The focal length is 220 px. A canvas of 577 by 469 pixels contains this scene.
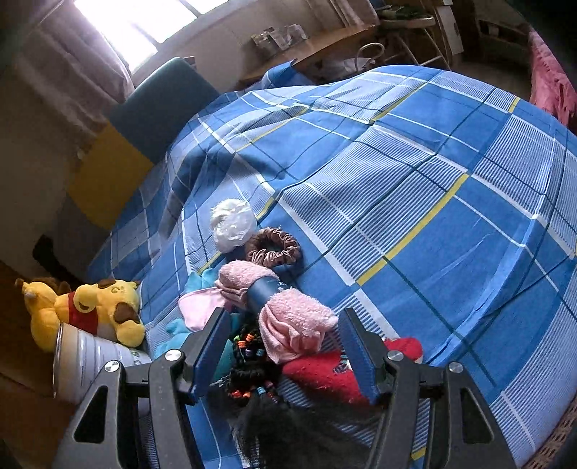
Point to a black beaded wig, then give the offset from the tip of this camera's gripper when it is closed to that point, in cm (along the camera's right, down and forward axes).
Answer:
(252, 364), offset (-2.7, 6.0, 4.2)

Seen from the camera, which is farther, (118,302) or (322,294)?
(118,302)

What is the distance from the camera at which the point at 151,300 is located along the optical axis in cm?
36.1

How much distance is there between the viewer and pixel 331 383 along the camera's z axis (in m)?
0.12

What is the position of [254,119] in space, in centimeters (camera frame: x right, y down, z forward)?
(-5.7, -26.6, 38.7)

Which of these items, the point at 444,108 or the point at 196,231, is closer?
the point at 444,108

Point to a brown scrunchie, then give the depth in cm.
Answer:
(274,247), 24.8 cm

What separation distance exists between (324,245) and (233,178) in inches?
9.29

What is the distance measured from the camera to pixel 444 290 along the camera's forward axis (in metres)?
0.14

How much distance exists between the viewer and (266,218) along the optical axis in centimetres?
28.1

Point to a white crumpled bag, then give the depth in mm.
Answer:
[233,224], 259 mm

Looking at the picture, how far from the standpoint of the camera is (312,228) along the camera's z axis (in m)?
0.24

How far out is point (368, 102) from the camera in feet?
0.94

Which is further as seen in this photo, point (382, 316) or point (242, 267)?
point (242, 267)

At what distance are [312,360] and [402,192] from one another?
17.6 cm

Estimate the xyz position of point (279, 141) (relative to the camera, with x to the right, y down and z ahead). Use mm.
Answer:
(-6, -188, 343)

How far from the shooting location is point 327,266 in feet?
0.68

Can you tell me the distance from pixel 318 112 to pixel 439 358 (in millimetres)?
399

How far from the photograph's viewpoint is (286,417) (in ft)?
0.45

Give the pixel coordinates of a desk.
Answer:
[317,47]

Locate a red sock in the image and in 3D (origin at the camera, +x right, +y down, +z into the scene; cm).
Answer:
[325, 372], at (2.8, 8.1, 13.2)

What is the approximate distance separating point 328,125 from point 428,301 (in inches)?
11.59

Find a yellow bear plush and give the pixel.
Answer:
(90, 310)
